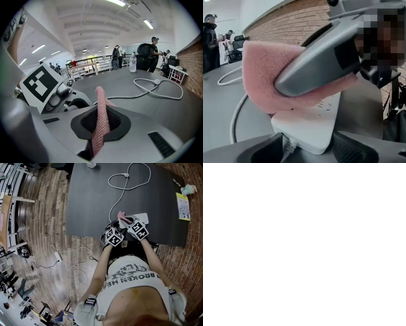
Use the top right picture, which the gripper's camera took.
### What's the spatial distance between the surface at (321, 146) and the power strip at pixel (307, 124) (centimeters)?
3.3 cm

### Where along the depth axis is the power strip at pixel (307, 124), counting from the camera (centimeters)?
9.4 cm

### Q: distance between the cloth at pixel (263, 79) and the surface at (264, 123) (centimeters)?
8.3 cm

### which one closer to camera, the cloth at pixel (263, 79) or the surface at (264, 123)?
the cloth at pixel (263, 79)

